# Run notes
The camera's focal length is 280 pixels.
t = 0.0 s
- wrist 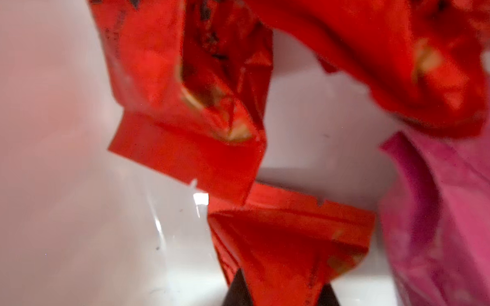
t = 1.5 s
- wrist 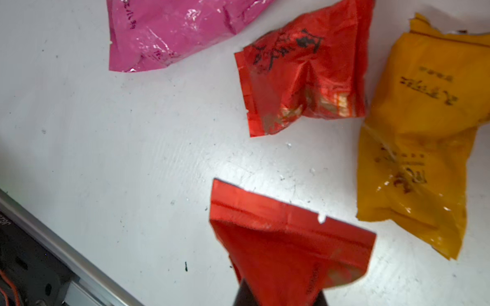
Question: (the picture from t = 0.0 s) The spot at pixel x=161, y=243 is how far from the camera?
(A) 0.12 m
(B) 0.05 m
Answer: A

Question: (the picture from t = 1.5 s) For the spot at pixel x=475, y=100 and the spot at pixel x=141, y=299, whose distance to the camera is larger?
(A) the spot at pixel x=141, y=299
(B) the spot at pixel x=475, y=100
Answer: A

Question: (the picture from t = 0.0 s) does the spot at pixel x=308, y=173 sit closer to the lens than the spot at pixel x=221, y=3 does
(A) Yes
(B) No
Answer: B

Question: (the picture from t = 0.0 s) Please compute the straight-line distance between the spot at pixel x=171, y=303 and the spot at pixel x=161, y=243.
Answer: 0.03 m.

